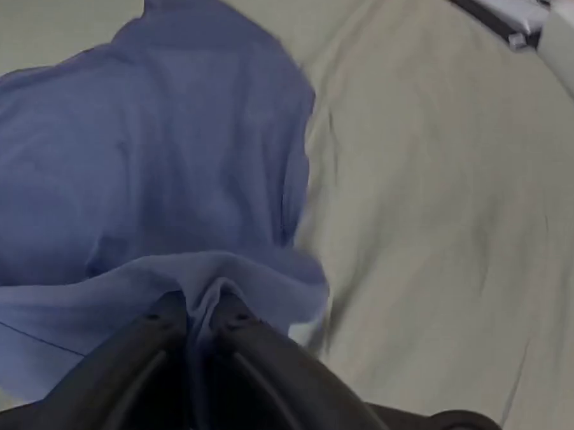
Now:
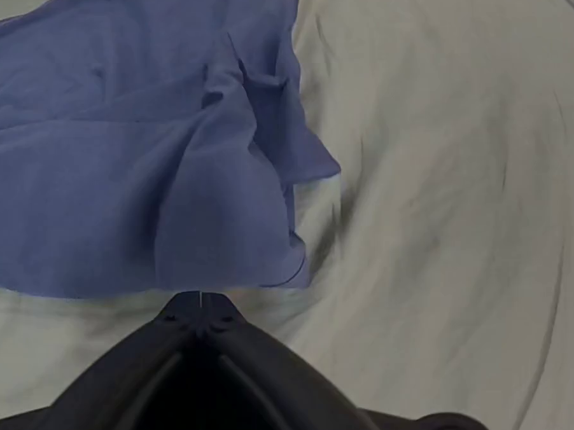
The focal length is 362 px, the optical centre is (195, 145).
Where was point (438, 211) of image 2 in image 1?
[417, 313]
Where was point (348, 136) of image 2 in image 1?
[345, 239]
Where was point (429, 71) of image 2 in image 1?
[428, 175]
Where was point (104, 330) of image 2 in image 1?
hidden
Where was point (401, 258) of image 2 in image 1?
[379, 353]
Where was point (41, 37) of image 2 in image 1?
[65, 95]
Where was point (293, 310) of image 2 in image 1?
hidden
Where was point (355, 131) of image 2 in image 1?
[353, 235]
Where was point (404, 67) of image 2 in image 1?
[405, 169]
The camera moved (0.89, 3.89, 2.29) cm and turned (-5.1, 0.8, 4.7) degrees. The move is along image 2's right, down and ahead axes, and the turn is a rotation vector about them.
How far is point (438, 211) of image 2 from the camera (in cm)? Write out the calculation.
Match in image 1: (417, 313)
Lens distortion: too large to triangulate
Depth ≈ 16.6 cm
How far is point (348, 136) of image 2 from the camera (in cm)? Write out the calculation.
Match in image 1: (345, 239)
Lens distortion: too large to triangulate
Depth ≈ 20.9 cm
